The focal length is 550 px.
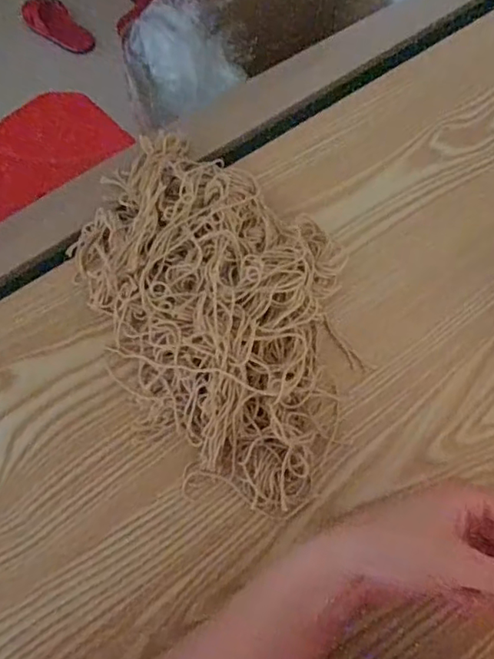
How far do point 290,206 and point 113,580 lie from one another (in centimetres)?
30.3

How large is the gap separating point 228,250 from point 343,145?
0.563 feet

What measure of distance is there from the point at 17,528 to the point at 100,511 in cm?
5.7

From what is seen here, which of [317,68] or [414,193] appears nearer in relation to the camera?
[414,193]

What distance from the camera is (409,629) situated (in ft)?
1.166

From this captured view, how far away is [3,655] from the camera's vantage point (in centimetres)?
34.7

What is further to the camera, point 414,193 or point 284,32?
point 284,32

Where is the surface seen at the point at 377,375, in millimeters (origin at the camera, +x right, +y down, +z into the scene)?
(97, 35, 409)

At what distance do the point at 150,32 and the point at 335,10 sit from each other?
1.092ft

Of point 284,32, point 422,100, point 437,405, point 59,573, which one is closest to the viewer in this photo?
point 59,573

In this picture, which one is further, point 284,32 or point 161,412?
point 284,32

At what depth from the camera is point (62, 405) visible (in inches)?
15.75

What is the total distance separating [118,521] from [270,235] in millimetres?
229

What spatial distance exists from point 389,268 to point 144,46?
0.532 meters

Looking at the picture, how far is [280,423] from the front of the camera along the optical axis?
1.187 feet

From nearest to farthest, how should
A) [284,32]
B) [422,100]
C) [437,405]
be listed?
[437,405]
[422,100]
[284,32]

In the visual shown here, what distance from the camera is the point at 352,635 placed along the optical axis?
0.351m

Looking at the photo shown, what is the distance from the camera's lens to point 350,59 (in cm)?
53.9

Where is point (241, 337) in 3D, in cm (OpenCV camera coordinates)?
(-0.4, 0.5, 36.2)

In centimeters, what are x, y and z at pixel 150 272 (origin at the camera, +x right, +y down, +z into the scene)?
(-7.0, -4.1, 39.3)

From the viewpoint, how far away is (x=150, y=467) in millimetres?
384

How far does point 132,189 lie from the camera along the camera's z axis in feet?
1.451

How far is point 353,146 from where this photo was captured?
48.1cm
